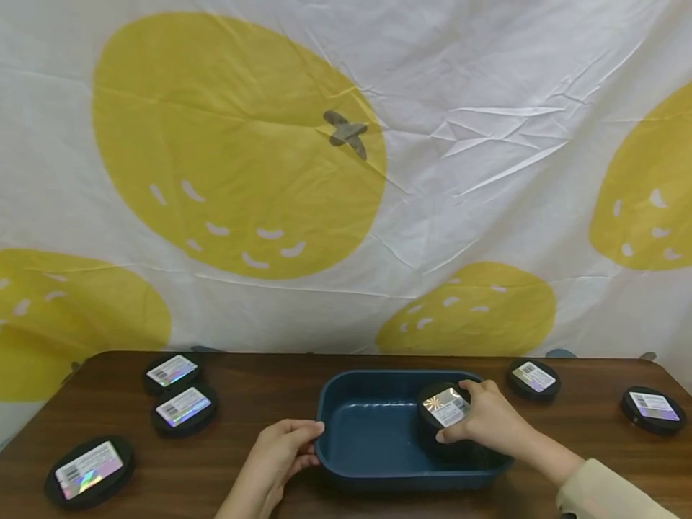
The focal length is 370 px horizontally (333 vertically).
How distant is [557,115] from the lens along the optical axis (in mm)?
378

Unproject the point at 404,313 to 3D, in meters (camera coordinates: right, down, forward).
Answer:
(0.090, 0.092, 0.563)

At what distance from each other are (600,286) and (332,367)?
1.520 ft

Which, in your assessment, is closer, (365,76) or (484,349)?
(365,76)

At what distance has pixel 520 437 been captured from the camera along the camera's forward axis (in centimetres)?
36.0

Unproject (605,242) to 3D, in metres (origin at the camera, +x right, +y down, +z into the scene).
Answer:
(0.377, -0.027, 0.501)

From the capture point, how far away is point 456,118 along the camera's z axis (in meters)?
0.403

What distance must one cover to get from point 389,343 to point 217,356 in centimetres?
29.7

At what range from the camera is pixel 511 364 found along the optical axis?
60.1 cm

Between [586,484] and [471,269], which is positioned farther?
[471,269]

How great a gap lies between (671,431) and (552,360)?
188 mm

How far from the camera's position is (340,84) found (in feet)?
1.223

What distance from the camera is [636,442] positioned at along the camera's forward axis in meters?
0.485

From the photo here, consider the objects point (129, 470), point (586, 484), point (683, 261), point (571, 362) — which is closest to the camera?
point (586, 484)

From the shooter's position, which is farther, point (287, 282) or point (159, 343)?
point (159, 343)

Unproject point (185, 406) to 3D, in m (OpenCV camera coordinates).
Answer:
(-0.217, 0.223, 0.533)

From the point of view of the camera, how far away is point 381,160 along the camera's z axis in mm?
416

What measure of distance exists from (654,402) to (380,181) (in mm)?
561

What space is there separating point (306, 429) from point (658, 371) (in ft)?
2.047

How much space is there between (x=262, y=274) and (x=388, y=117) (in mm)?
274

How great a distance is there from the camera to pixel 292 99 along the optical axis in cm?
37.5

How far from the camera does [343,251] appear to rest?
48.9 centimetres

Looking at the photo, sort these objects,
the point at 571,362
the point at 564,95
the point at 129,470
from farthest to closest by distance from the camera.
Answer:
1. the point at 571,362
2. the point at 129,470
3. the point at 564,95
